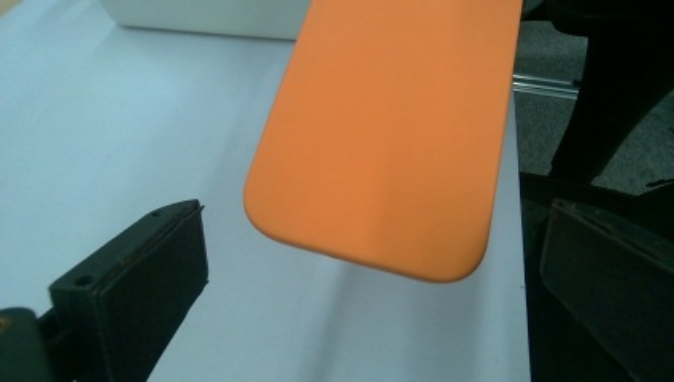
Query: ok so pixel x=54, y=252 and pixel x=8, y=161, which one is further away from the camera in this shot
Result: pixel x=8, y=161
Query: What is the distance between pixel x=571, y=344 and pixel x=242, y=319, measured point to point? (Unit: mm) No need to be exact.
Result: approximately 205 mm
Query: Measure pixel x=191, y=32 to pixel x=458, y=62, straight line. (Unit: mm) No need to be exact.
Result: approximately 298 mm
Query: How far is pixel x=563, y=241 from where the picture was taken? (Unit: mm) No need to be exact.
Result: approximately 78 mm
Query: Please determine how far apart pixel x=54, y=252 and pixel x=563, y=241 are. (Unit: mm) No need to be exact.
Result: approximately 261 mm
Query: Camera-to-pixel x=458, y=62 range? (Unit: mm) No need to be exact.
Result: approximately 116 mm
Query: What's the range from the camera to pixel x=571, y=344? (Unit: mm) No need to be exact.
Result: approximately 218 mm
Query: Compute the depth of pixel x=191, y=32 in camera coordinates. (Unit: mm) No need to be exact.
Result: approximately 328 mm
